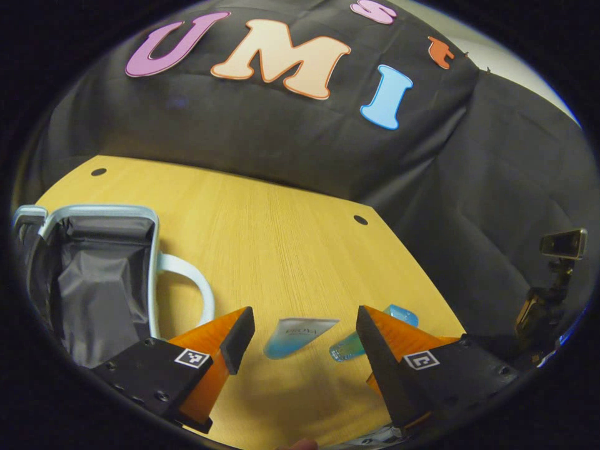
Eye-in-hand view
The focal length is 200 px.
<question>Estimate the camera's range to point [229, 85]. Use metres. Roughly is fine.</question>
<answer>0.38 m, roughly.</answer>
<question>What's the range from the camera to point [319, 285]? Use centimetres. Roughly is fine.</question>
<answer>I'd estimate 33 cm.</answer>
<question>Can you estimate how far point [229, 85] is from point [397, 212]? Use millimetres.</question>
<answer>Around 851 mm.</answer>
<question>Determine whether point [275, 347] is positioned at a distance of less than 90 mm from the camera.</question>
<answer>No.</answer>
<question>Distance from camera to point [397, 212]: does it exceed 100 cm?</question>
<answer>No.</answer>
